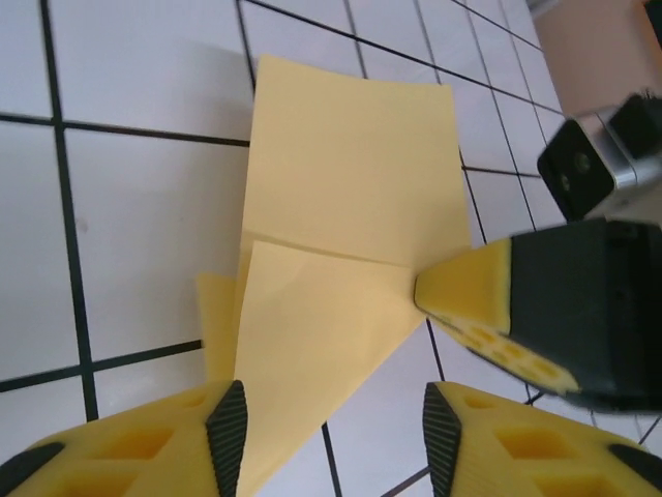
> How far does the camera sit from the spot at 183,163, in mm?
197 millimeters
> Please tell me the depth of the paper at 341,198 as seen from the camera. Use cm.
18 centimeters
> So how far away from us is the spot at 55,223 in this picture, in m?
0.16 meters
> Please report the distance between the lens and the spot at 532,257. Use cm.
14 centimeters
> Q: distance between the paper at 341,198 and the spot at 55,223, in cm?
12 centimeters
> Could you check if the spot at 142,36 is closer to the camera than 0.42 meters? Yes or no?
Yes
